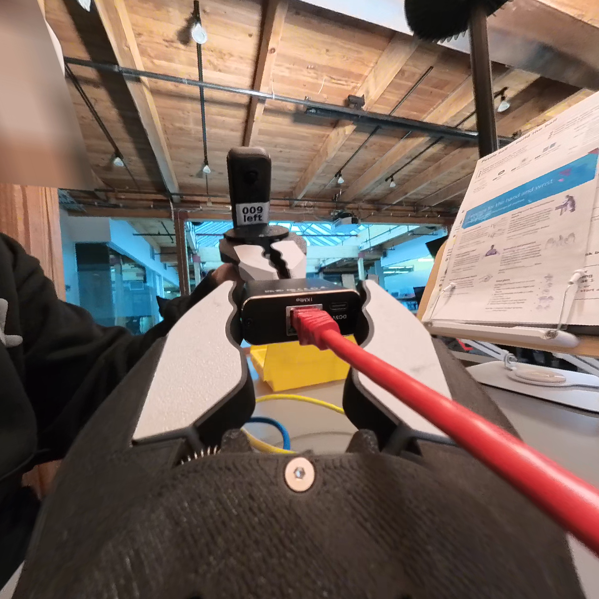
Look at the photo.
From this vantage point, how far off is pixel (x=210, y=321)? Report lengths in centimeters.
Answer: Estimated at 9.7 cm.
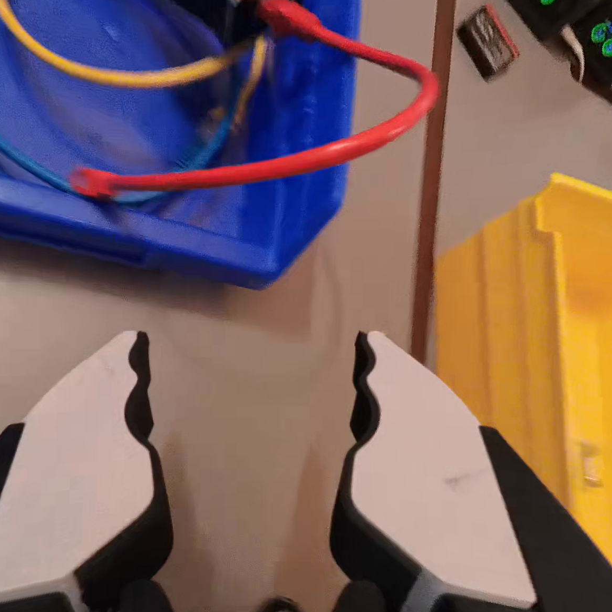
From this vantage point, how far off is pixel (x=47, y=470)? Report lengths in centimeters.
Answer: Estimated at 6.9 cm.
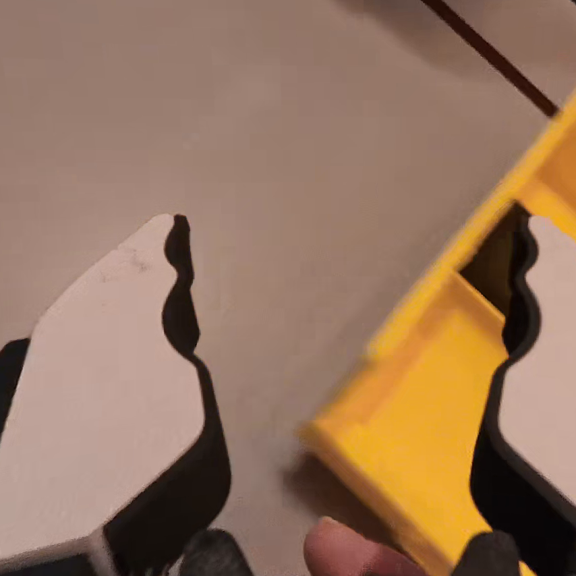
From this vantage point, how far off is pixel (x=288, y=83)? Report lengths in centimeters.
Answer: Estimated at 35.7 cm.
